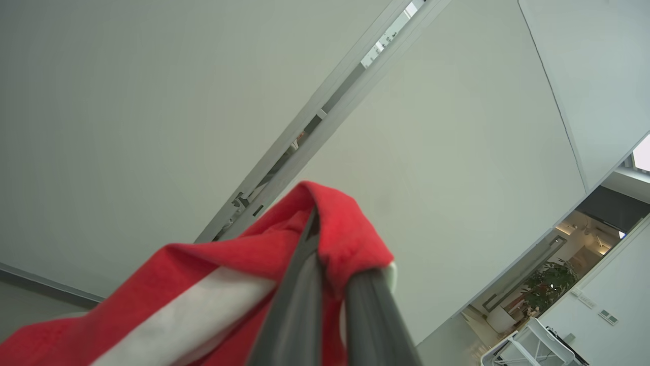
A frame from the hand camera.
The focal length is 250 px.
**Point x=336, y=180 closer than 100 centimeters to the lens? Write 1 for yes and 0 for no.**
1

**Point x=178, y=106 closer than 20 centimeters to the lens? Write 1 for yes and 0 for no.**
0

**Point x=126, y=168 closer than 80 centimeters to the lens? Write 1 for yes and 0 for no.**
1

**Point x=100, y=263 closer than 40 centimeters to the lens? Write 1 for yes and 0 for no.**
0

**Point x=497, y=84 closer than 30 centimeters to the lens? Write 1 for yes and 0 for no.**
0

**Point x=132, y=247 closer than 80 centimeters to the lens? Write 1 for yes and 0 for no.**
1

